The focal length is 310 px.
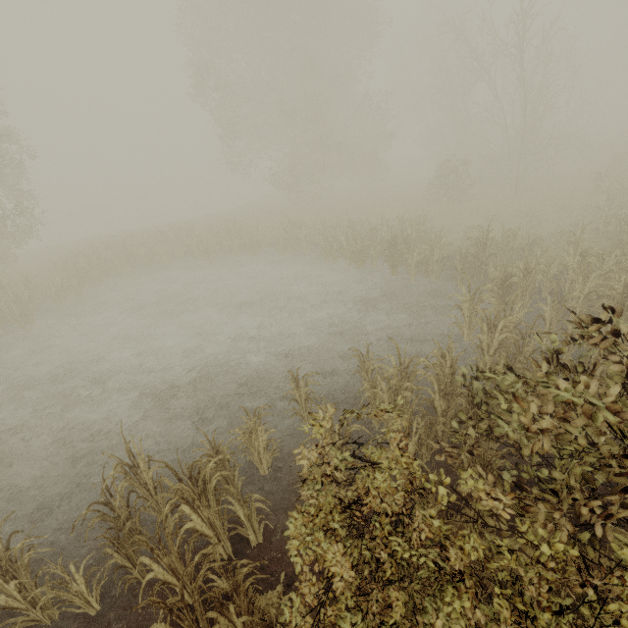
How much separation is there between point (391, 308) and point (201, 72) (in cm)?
2123

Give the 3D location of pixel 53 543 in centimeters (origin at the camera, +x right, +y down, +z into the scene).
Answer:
(-447, 393, 538)

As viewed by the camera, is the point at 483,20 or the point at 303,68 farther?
the point at 303,68

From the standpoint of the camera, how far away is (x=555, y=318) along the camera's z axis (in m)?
7.49

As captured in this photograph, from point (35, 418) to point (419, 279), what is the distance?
1309 centimetres

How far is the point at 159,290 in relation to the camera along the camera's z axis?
51.5ft

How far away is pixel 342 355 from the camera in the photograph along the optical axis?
8.91 metres

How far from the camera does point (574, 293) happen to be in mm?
7098

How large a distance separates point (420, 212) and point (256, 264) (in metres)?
10.9

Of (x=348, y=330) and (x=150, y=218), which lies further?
(x=150, y=218)

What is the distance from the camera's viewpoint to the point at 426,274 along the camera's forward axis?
40.8ft

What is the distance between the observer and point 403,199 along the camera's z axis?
24.0 meters

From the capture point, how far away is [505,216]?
17328 millimetres

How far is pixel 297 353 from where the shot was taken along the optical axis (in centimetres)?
931

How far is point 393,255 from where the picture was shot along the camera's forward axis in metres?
12.7

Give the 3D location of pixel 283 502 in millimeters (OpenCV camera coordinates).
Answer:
(-532, 3250, 5402)

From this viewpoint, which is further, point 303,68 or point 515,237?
point 303,68

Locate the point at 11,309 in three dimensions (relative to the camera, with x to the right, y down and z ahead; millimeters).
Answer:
(-12435, -181, 12898)

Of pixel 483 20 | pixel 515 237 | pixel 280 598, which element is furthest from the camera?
pixel 483 20

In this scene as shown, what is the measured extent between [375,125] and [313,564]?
104 ft

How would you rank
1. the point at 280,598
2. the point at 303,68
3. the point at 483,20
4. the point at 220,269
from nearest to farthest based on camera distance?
the point at 280,598 < the point at 220,269 < the point at 483,20 < the point at 303,68
